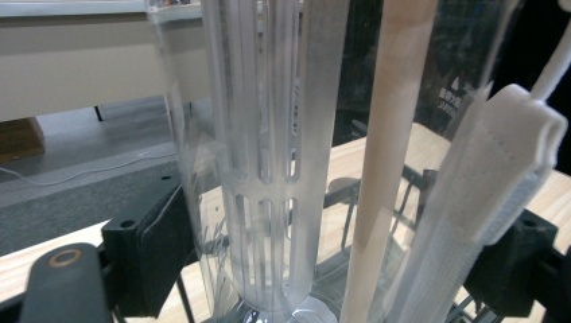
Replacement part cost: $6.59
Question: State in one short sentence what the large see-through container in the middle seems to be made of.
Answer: It seems to be made of clear plastic.

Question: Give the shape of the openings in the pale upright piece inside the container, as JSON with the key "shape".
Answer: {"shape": "elongated with rounded ends"}

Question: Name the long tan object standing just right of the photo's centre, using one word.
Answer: Stick

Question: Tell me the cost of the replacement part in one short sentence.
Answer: The replacement part costs $6.59.

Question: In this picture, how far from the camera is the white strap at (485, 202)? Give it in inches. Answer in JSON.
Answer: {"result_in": 2.3}

